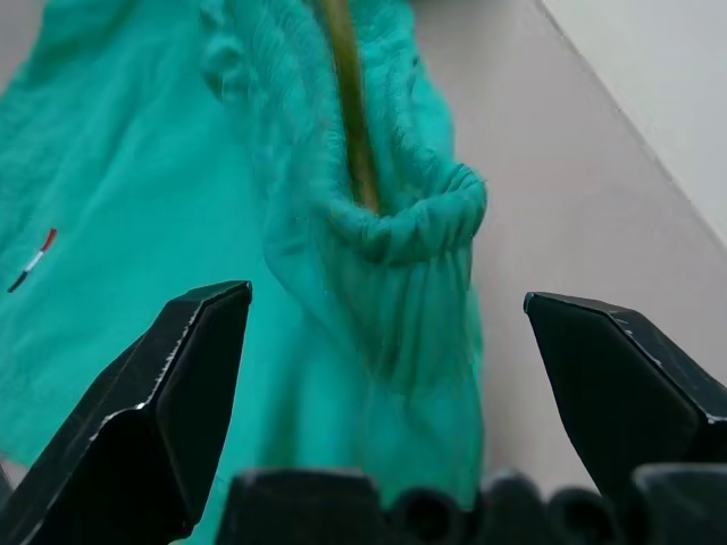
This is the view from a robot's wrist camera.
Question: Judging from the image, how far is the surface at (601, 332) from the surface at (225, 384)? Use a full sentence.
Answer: The distance of the surface at (601, 332) from the surface at (225, 384) is about 2.6 inches.

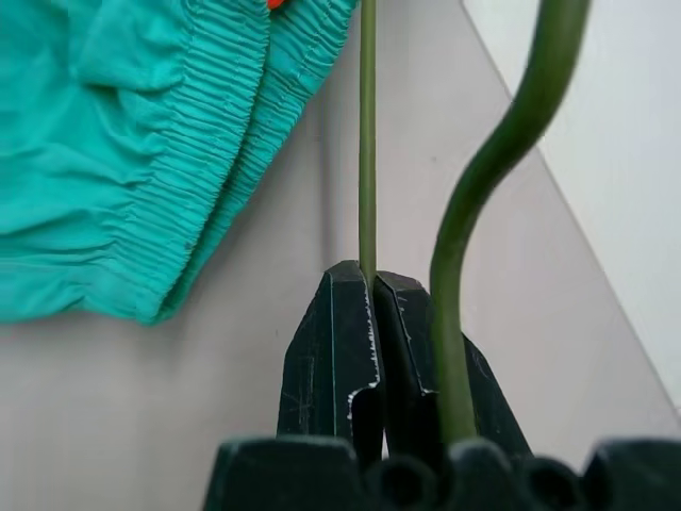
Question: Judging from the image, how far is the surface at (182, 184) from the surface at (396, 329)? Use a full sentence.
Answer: The distance of the surface at (182, 184) from the surface at (396, 329) is about 3.3 inches.

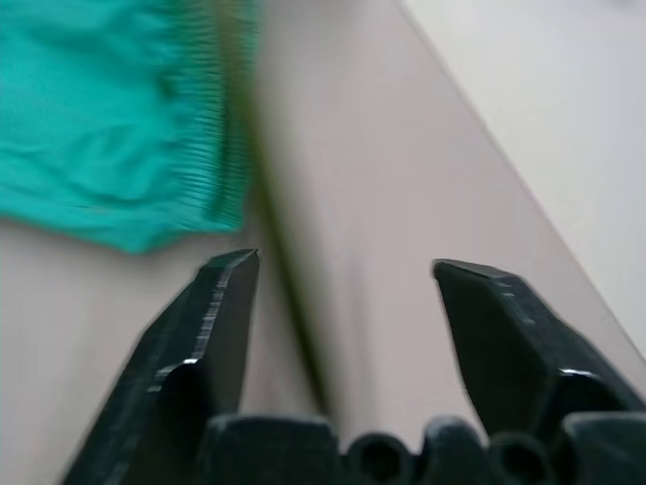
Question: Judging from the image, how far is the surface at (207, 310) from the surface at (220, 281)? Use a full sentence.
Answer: The distance of the surface at (207, 310) from the surface at (220, 281) is about 0.3 inches.

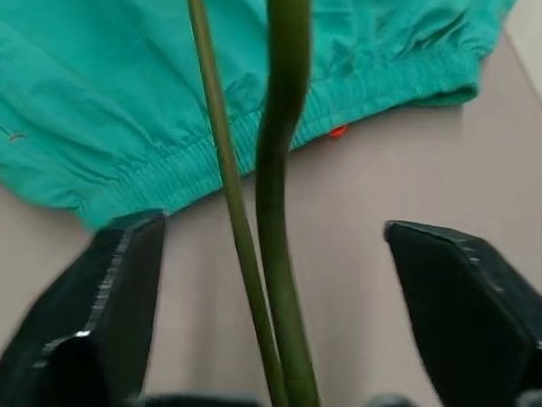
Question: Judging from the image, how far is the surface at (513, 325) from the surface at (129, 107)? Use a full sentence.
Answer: The distance of the surface at (513, 325) from the surface at (129, 107) is about 7.4 inches.

